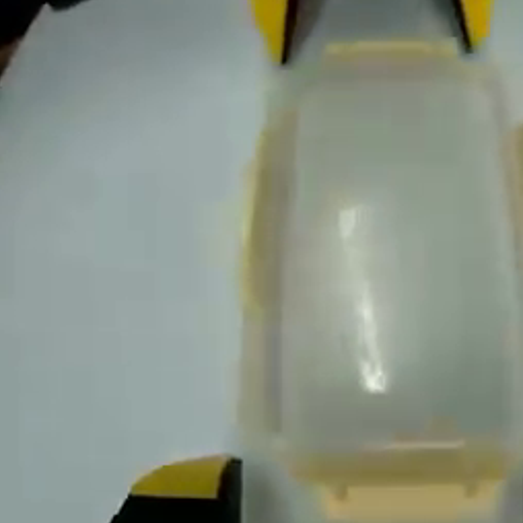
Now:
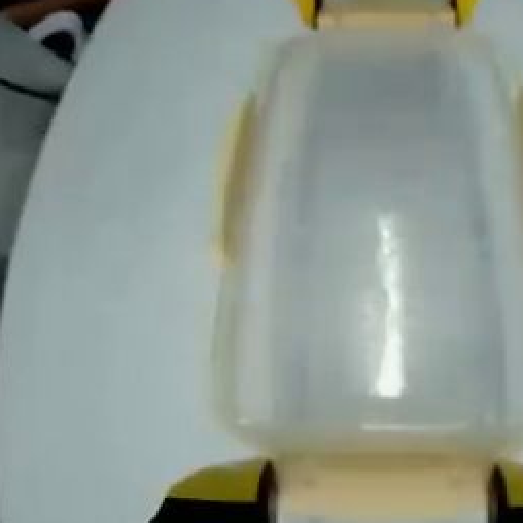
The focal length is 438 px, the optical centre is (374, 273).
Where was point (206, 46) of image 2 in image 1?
[77, 217]
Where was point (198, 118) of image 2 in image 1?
[72, 387]
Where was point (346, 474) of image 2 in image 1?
moved
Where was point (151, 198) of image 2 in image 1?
[41, 520]
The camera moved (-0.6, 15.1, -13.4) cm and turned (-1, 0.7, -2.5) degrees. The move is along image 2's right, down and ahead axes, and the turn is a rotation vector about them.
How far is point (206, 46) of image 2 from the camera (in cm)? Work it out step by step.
Same point in image 1: (77, 217)
Lens distortion: too large to triangulate
Depth: about 30.6 cm
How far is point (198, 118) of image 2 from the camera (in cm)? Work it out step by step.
Same point in image 1: (72, 387)
Lens distortion: too large to triangulate
Depth: about 28.1 cm
